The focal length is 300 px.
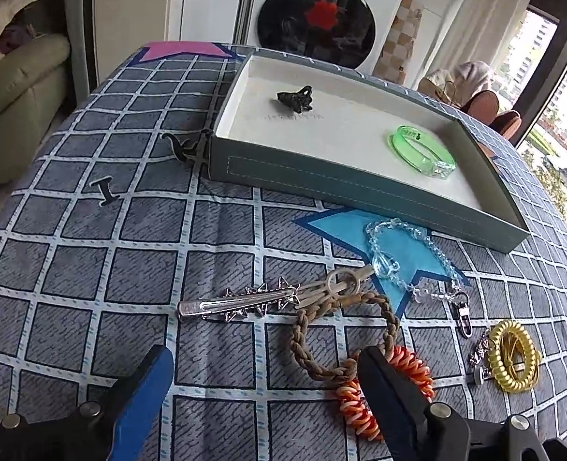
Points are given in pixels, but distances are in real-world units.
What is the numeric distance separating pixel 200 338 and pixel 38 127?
38.12 inches

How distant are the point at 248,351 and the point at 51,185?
7.16 inches

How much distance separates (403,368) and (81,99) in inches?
49.79

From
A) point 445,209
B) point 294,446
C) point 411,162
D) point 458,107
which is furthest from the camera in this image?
point 458,107

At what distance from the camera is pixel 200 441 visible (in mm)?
99

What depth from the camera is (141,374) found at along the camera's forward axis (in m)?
0.079

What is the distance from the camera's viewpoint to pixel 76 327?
118 mm

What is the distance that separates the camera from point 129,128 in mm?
224

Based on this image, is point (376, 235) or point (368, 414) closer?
point (368, 414)

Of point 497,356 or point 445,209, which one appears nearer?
point 497,356

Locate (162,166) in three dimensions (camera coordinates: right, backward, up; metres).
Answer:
(-0.085, -0.198, 0.048)

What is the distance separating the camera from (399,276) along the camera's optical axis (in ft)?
0.592

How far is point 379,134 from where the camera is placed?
0.981 feet

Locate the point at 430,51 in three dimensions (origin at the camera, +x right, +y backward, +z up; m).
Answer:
(0.762, -1.207, 0.948)

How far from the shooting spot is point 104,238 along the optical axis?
0.153 meters

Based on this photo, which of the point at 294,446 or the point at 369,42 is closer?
the point at 294,446

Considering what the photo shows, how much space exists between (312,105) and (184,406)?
0.297 meters

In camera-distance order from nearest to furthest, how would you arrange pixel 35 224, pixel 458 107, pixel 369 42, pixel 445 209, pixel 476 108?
pixel 35 224 → pixel 445 209 → pixel 476 108 → pixel 458 107 → pixel 369 42

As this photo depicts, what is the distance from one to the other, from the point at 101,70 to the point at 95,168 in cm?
95.6

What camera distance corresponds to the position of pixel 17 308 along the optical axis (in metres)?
0.111

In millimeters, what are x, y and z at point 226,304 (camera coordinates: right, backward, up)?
(-27, -139, -35)

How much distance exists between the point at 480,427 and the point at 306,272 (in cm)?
12.3

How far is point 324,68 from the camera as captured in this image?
0.326m
